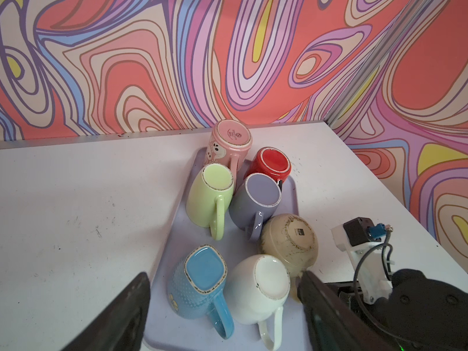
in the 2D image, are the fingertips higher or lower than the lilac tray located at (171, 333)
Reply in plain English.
The fingertips are higher in the 2D image.
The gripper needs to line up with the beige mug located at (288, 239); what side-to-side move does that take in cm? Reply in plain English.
I need to move sideways to line up with the beige mug located at (288, 239), and the move is 10.7cm right.
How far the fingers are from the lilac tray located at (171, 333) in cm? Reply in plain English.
Measured from the fingertips, the lilac tray located at (171, 333) is 25.8cm away.
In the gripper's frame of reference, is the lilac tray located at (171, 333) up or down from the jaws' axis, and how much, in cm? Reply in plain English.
The gripper's vertical error to the lilac tray located at (171, 333), expressed in its own frame, is 22.8cm down.
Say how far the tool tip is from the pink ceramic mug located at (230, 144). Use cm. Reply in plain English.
The pink ceramic mug located at (230, 144) sits 29.8cm from the gripper's fingertips.
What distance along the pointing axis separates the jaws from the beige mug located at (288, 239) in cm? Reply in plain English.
In the pointing direction, the distance still to close between the jaws and the beige mug located at (288, 239) is 17.9cm.
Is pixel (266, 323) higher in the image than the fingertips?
No.
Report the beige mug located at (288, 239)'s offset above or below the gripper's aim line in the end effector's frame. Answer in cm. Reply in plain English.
The gripper's vertical error to the beige mug located at (288, 239), expressed in its own frame, is 14.7cm down.
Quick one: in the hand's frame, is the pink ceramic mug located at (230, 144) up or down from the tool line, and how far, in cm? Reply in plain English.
The gripper's vertical error to the pink ceramic mug located at (230, 144), expressed in its own frame, is 3.5cm down.
